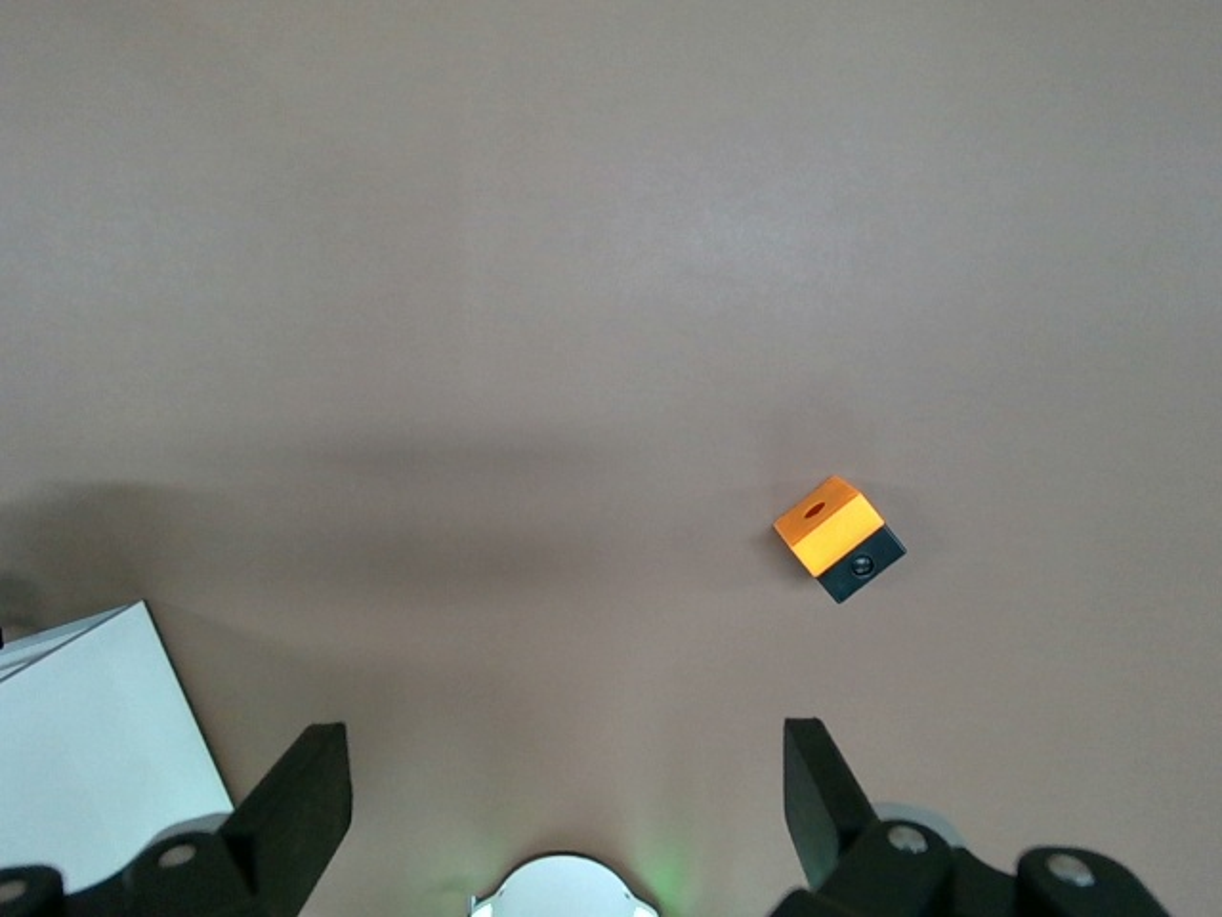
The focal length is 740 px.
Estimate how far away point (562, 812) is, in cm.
72.5
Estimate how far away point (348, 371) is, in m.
0.645
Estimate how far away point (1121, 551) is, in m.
0.671
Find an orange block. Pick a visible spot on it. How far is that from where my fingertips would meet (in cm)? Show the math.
Where the fingertips would meet: pixel (566, 730), depth: about 16.4 cm
Orange block: pixel (833, 516), depth: about 59.1 cm
Forward = object depth - fingertip depth = 59.1 - 16.4 = 42.7 cm
Right of the fingertips: about 18.5 cm
Down from the fingertips: about -1.6 cm
Straight-line distance = sqrt(forward^2 + right^2 + down^2) = sqrt(42.7^2 + 18.5^2 + (-1.6)^2) = 46.6 cm
